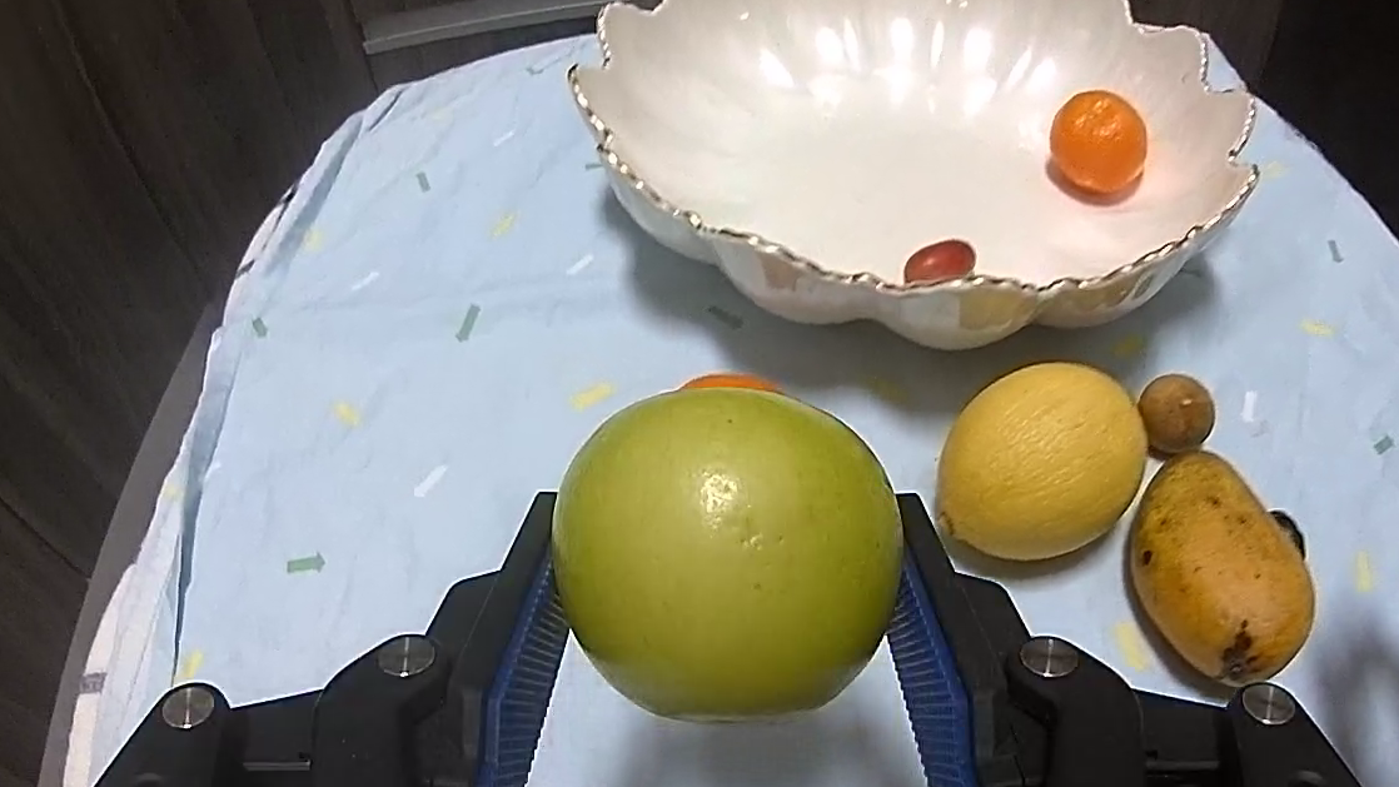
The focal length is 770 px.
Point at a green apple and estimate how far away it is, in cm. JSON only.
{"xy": [730, 556], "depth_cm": 8.1}
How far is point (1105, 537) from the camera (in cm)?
20.5
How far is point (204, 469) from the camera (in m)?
0.233
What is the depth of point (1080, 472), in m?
0.177
